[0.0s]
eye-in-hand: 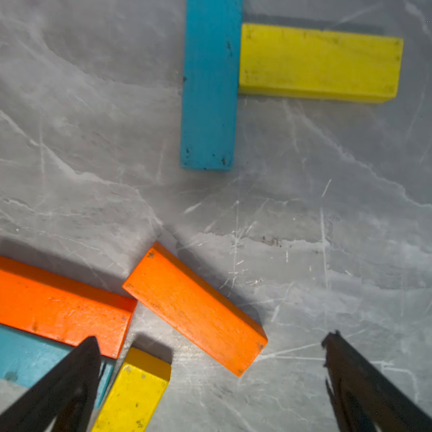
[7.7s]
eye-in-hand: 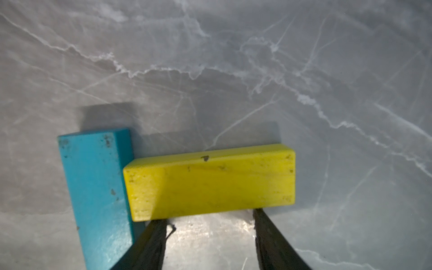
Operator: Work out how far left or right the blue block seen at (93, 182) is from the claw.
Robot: left: 6.2 centimetres
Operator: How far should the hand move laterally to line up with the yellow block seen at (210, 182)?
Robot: left: 0.1 centimetres
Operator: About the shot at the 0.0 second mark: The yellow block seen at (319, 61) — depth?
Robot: 13.2 centimetres
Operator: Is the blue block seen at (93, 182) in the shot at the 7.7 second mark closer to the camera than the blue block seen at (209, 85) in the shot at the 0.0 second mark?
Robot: yes
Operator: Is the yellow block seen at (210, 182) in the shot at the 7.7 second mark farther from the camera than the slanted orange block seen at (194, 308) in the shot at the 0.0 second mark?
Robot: no
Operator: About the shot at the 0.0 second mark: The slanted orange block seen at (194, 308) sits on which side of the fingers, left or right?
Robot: left
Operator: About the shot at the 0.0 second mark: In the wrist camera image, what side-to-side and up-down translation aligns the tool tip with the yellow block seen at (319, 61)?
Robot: right: 5.6 centimetres, up: 9.7 centimetres
